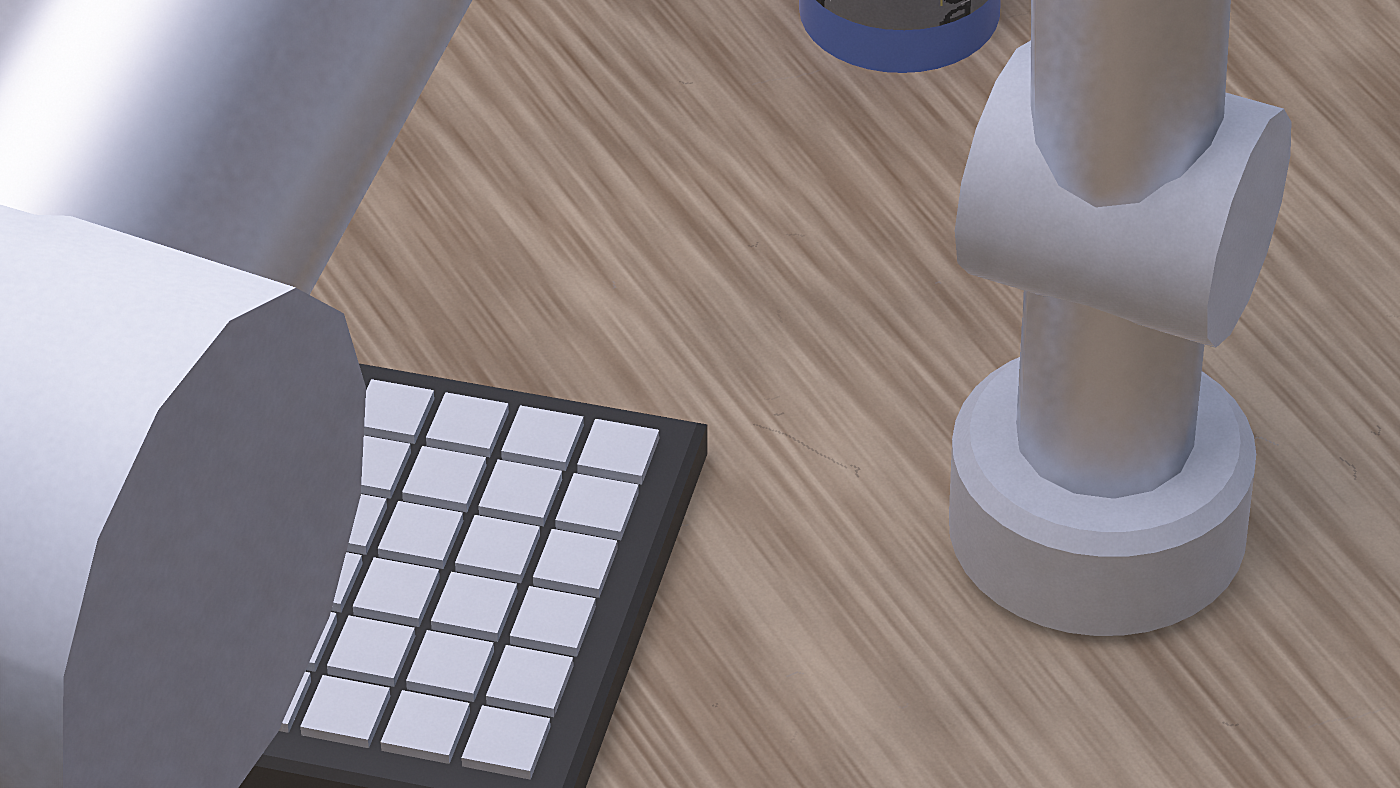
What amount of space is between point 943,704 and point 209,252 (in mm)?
591

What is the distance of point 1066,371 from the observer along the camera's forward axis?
932 mm

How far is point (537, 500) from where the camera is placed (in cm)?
98.1

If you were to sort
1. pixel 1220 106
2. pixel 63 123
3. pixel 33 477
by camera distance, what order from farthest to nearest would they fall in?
1. pixel 1220 106
2. pixel 63 123
3. pixel 33 477

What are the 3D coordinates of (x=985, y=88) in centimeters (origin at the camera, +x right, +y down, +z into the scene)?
(7.7, -8.2, 111.3)

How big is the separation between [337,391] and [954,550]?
61.3 cm

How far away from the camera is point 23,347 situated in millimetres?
353

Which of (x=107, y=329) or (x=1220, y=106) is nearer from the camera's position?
(x=107, y=329)

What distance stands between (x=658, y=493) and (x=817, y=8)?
0.189 meters

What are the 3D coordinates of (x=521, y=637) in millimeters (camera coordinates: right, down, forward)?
(-41, 56, 950)

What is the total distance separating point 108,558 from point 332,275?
720 millimetres

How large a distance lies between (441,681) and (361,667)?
19mm

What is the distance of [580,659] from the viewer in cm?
94.9

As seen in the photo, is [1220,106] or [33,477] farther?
[1220,106]

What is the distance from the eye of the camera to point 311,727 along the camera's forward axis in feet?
3.055

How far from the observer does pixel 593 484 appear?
3.231ft

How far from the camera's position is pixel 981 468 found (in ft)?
3.156

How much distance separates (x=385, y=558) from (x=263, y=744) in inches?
22.99

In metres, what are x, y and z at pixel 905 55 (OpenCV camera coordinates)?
(0.055, -0.091, 1.114)

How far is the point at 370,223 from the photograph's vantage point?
1.078m

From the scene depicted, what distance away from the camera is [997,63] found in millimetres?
1121

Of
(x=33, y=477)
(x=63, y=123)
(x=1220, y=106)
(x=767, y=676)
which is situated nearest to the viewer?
(x=33, y=477)

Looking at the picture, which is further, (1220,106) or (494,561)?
(494,561)
